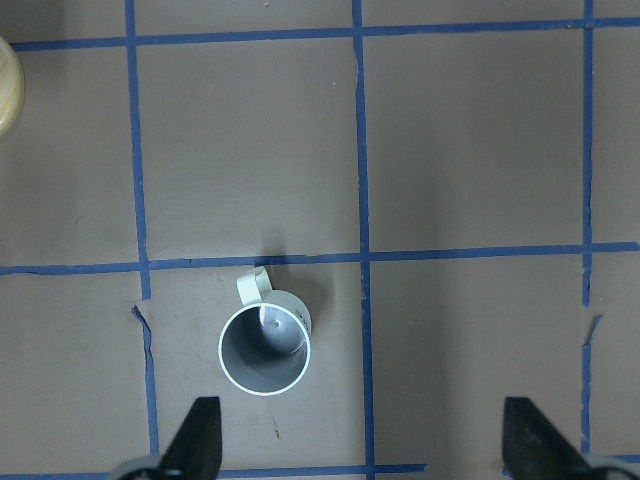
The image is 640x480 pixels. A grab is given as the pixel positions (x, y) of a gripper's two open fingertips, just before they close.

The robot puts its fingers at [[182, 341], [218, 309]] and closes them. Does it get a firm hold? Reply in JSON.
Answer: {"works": false, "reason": "finger_hits_object"}

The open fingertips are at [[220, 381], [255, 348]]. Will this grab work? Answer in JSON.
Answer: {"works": true}

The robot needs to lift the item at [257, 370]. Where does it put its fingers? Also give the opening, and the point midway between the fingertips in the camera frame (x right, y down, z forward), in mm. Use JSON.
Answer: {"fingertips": [[224, 321], [311, 359]], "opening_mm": 90, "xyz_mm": [-51, 93, 438]}

